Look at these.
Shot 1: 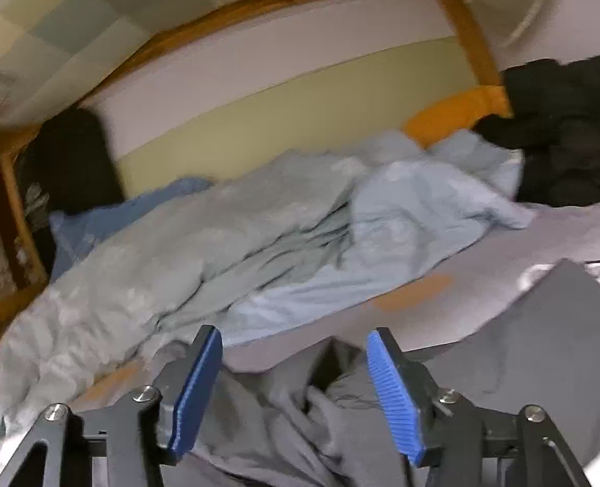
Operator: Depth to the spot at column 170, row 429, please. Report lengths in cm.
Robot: 6.1 cm.
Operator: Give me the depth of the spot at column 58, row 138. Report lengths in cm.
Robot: 91.2 cm.
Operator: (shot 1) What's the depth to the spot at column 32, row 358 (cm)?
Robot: 50.9 cm.
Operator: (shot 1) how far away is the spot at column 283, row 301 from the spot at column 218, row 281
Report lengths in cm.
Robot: 17.9 cm.
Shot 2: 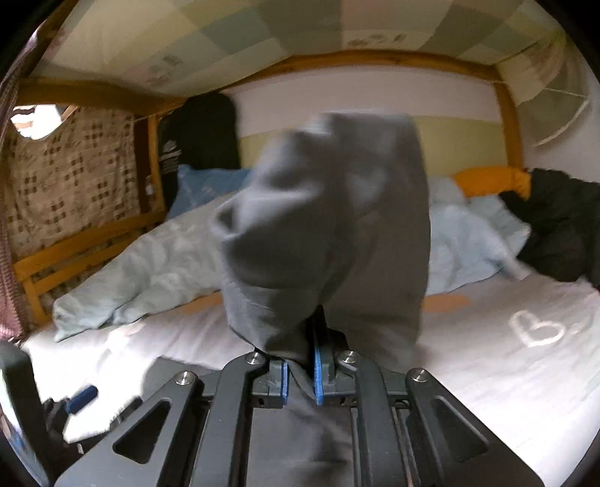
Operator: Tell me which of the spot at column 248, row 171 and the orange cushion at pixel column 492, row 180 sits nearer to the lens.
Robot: The orange cushion at pixel column 492, row 180.
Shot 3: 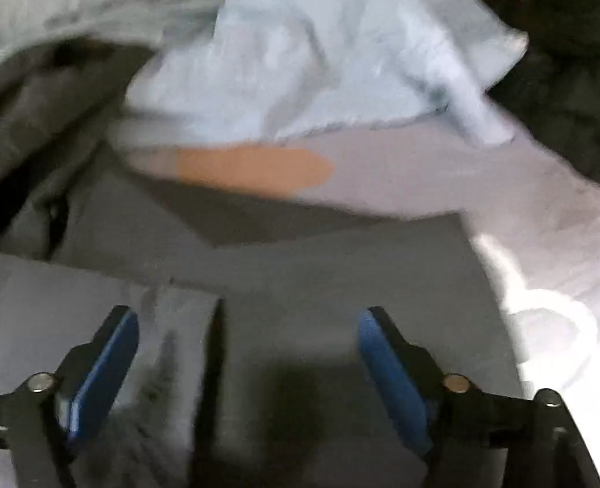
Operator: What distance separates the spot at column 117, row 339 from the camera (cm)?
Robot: 8.9 cm.
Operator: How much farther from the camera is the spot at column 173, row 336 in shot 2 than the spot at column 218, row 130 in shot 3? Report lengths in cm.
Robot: 13.2 cm.
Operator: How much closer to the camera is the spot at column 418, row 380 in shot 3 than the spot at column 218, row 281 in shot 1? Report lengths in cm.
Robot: 56.3 cm.
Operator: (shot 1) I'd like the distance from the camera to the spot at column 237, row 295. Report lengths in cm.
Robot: 62.2 cm.
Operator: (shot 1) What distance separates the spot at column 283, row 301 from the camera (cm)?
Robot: 53.4 cm.
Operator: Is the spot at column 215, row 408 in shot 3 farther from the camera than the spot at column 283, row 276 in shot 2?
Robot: Yes.
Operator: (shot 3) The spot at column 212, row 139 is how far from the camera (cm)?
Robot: 29.7 cm.
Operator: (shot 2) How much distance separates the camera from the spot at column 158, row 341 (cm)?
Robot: 40.9 cm.
